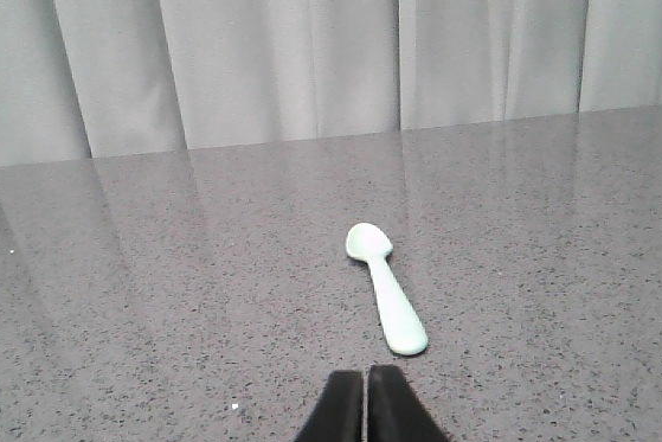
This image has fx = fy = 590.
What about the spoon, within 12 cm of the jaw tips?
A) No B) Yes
A
